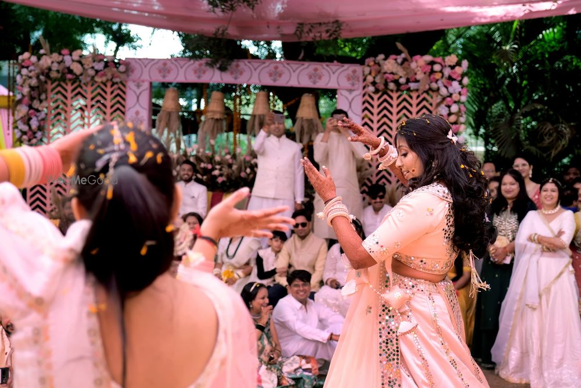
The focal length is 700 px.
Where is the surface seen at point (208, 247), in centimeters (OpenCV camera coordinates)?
(-21, 14, 184)

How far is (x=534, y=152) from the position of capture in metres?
9.44

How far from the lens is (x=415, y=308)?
279cm

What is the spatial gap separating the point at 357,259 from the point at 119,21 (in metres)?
5.48

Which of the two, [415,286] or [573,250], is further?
[573,250]

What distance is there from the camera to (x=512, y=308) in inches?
246

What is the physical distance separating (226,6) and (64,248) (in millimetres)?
5772

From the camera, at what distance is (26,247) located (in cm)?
151

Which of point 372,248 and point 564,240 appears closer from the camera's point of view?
point 372,248

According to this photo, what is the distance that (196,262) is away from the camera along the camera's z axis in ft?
5.84

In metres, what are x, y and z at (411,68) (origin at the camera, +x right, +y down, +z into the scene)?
(1.36, -1.41, 7.91)

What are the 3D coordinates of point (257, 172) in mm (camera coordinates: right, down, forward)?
(-361, -237, 7762)

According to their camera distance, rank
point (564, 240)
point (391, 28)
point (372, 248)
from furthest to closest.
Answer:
point (391, 28), point (564, 240), point (372, 248)

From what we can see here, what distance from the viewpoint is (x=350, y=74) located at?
7945mm

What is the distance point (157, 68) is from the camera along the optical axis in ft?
26.5

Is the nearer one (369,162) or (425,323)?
(425,323)

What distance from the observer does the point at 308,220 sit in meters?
7.04

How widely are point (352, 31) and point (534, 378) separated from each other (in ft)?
12.7

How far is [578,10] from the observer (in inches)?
259

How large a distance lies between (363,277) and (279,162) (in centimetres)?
479

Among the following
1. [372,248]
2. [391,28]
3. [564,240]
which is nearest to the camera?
[372,248]

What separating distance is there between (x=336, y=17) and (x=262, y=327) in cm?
331

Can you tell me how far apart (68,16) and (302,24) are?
4.90m
